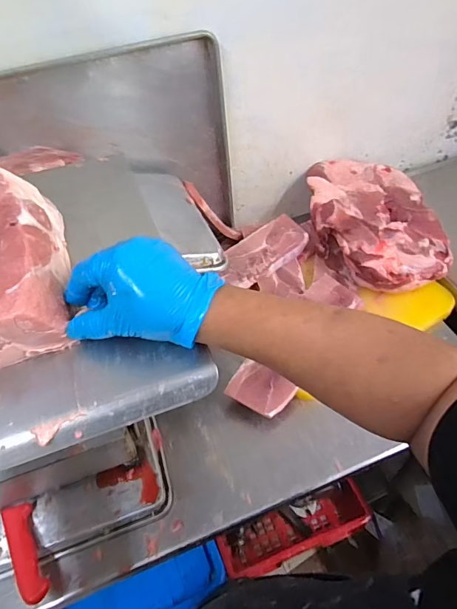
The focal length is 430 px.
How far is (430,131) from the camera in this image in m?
1.050

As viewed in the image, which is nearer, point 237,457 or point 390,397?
point 390,397

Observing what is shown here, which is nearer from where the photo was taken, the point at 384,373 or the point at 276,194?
the point at 384,373

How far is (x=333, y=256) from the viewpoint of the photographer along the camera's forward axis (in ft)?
2.935

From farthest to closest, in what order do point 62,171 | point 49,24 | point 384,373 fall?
1. point 49,24
2. point 62,171
3. point 384,373

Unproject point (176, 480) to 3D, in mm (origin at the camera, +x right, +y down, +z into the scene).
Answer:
(-82, 278, 674)

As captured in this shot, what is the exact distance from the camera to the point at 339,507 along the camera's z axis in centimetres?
116.6

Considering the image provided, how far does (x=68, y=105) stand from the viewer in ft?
2.360

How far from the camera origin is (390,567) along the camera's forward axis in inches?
49.86

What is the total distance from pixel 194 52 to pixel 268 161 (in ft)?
0.924

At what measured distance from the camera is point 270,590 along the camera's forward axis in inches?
15.45

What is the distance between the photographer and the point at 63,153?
746 millimetres

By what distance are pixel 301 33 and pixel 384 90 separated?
24.0 centimetres

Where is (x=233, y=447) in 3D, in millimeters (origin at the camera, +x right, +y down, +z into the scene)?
(8, 236, 703)

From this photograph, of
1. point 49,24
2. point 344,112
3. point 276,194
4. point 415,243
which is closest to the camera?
point 49,24

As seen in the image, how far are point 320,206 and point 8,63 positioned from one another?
60.5 centimetres

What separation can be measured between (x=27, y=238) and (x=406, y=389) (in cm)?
34.8

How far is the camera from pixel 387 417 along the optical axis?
0.354m

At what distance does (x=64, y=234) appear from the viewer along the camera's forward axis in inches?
19.45

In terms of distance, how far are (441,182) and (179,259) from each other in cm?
100.1

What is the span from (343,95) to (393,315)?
45.7 centimetres

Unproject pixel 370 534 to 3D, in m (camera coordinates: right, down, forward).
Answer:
(0.433, 0.701, 1.297)

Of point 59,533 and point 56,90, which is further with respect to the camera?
point 56,90
